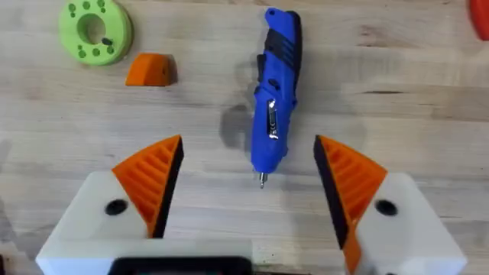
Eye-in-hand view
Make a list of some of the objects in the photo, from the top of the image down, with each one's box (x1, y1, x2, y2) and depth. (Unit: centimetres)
green plastic ring: [59, 0, 132, 66]; 35.1 cm
blue electric screwdriver: [251, 8, 303, 188]; 33.5 cm
orange plastic piece: [125, 53, 171, 86]; 30.6 cm

